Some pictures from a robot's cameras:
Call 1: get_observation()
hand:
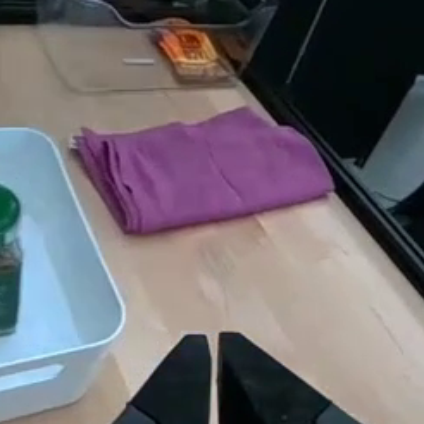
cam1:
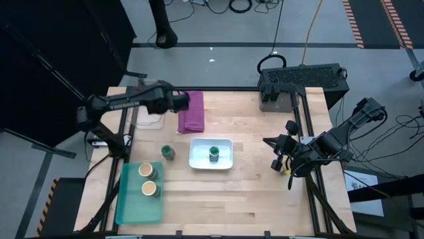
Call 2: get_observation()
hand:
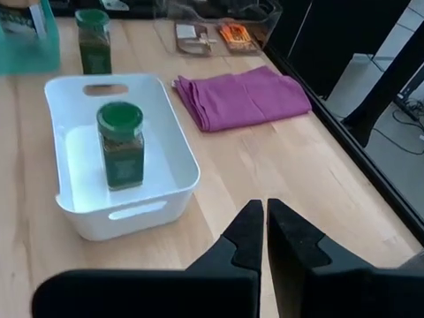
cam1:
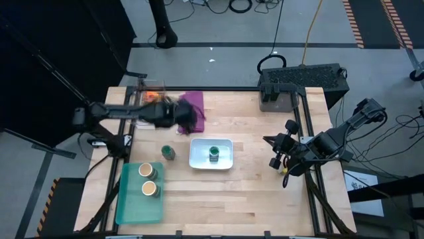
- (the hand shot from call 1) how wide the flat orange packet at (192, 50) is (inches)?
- about 2 inches
